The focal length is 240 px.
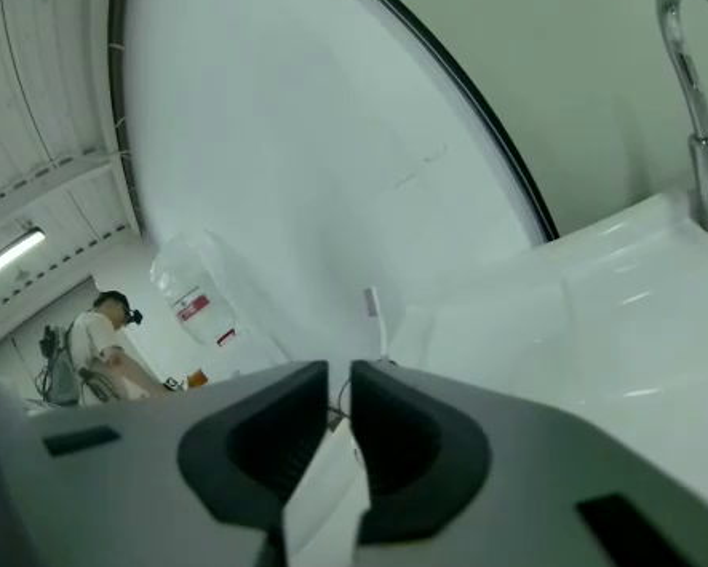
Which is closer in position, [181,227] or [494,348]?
[494,348]

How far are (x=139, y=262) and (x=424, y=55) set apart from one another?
159.20 inches

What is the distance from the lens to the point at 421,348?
39.1 centimetres

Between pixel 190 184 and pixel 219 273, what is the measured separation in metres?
0.466

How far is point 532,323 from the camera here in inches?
11.15

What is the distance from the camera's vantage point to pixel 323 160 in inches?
16.91

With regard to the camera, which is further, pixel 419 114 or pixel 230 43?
pixel 230 43

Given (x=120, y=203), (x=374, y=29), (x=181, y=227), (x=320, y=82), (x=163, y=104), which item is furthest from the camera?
(x=120, y=203)

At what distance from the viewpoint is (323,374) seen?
103mm

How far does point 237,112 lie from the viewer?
1.555 ft

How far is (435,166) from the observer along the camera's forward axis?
0.326 metres

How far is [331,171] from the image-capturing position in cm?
43.6

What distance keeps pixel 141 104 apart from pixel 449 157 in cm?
160.9

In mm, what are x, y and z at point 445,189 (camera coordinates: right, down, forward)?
(141, -139, 338)

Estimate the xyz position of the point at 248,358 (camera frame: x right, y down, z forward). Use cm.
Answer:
(-49.5, 37.2, 109.1)

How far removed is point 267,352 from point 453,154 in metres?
1.183

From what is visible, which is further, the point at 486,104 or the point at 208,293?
the point at 208,293

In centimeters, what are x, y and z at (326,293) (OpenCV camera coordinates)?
(-7.8, 2.9, 70.1)

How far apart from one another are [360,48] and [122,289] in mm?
4060

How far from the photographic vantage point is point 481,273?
382 millimetres

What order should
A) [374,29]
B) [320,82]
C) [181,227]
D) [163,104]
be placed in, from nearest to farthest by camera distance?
[374,29], [320,82], [163,104], [181,227]

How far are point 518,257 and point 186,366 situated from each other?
12.370 ft

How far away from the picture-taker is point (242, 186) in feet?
2.119
